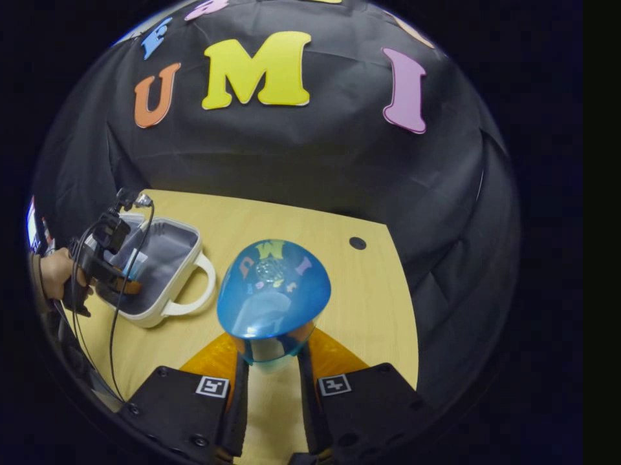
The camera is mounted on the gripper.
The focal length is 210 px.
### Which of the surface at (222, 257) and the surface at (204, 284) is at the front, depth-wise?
the surface at (204, 284)

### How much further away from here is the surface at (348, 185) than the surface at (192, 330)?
36.4cm

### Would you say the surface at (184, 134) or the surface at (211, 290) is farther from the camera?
the surface at (184, 134)

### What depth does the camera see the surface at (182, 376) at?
5.6cm

